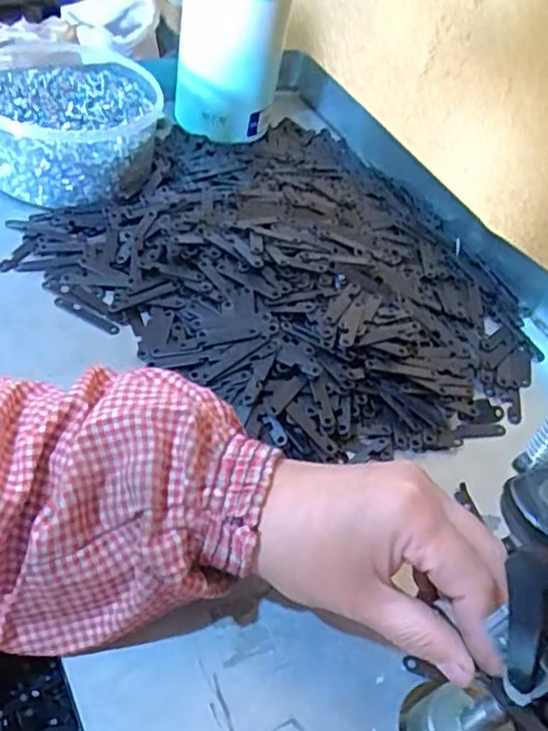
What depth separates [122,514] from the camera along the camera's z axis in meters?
0.28

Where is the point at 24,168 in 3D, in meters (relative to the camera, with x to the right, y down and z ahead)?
(-0.191, -0.150, 0.506)

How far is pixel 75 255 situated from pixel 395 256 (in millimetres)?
238

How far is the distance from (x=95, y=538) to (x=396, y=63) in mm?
1591

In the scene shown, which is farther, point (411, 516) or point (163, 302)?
point (163, 302)

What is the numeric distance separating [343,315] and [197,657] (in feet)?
0.76

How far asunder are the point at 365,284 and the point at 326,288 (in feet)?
0.10

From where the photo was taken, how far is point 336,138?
0.67 metres

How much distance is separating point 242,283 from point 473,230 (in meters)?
0.21

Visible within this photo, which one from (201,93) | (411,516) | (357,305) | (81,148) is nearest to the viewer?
(411,516)

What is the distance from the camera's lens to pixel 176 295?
45.6 centimetres

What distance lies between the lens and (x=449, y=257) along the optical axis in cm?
55.0

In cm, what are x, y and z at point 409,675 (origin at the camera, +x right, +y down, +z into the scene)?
(6.5, 15.0, 31.6)

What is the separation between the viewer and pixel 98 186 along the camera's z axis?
0.52 meters

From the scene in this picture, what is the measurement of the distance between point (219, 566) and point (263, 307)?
0.20 metres

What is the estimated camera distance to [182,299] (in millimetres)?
452

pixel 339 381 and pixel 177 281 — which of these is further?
pixel 177 281

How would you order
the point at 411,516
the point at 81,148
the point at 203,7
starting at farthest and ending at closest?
the point at 203,7 → the point at 81,148 → the point at 411,516

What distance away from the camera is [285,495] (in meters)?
0.28

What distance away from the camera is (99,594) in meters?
0.28

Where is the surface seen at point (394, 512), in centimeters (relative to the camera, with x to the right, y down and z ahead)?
(4.6, 5.7, 26.0)

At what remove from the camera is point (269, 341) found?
1.390 ft

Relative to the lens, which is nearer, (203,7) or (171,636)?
(171,636)
